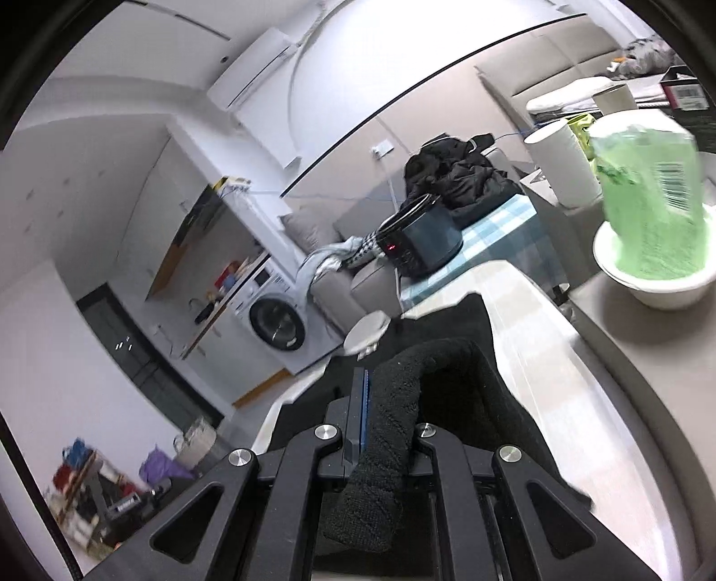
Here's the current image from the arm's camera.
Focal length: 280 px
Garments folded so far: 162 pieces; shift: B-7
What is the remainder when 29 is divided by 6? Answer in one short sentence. The remainder is 5.
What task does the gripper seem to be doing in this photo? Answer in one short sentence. It seems to be picking up or folding a piece of black cloth on a table.
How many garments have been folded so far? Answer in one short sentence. So far, 162 pieces have been folded.
Depth-wise, which is further back, the surface at x=506, y=130 or the table at x=561, y=359? Of the surface at x=506, y=130 and the table at x=561, y=359, the camera is farther from the surface at x=506, y=130.
need distance the surface at x=323, y=152 to the surface at x=440, y=84 From the surface at x=323, y=152 to the surface at x=440, y=84 it is 4.9 ft.
Guess how far the surface at x=509, y=307 is from the lens. In this image, the depth of the surface at x=509, y=307 is roughly 1.3 ft.
What's the spatial distance between the table at x=561, y=359 and the surface at x=413, y=240? The table at x=561, y=359 and the surface at x=413, y=240 sit about 2.6 ft from each other.
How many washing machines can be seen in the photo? Just one
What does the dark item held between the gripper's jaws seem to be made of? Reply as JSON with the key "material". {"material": "fabric"}
